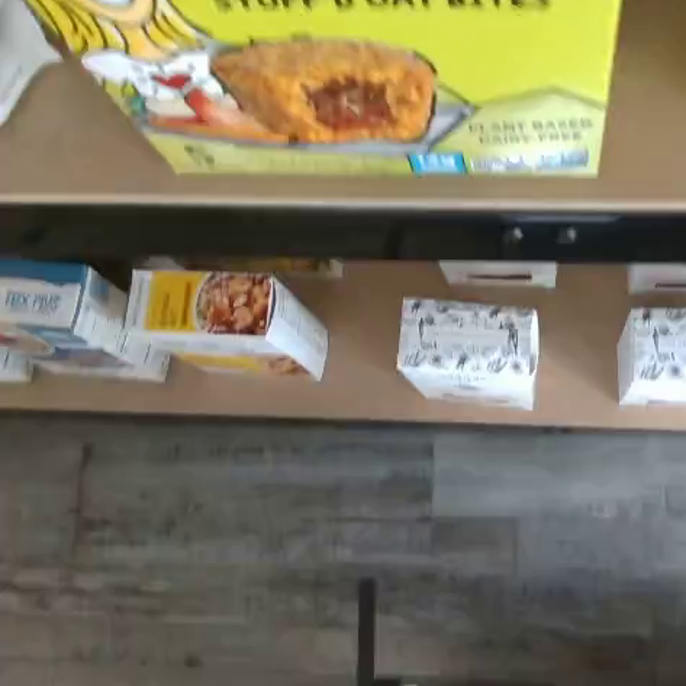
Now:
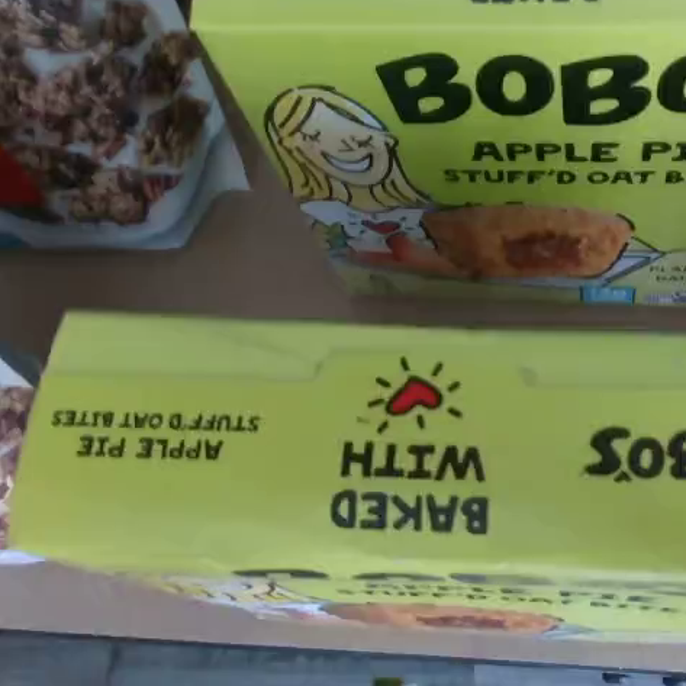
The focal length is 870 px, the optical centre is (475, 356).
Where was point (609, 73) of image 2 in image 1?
out of view
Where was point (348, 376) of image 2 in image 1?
out of view
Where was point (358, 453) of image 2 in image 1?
out of view
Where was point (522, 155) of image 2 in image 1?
out of view
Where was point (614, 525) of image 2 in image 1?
out of view
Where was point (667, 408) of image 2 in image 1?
out of view
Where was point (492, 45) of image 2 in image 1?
out of view
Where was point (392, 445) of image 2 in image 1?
out of view
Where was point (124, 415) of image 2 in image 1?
out of view
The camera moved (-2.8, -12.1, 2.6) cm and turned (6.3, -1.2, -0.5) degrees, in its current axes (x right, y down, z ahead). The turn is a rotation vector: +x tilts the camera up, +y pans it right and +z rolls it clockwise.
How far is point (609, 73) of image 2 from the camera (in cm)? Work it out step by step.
In image 1: out of view, so can't triangulate
Estimated depth ≈ 19.7 cm
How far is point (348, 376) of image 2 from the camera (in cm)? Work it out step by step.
In image 1: out of view, so can't triangulate
Estimated depth ≈ 16.5 cm
